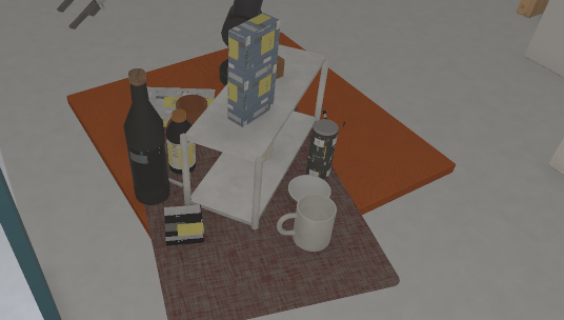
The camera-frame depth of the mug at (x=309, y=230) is 986 millimeters.
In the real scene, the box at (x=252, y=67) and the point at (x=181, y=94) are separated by 448 millimeters, point to point.
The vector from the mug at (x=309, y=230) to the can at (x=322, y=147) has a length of 203 millimeters.
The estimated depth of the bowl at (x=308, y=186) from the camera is 1154 millimeters.
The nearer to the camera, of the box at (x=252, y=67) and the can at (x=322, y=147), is the box.
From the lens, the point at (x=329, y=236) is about 1022 millimeters away.
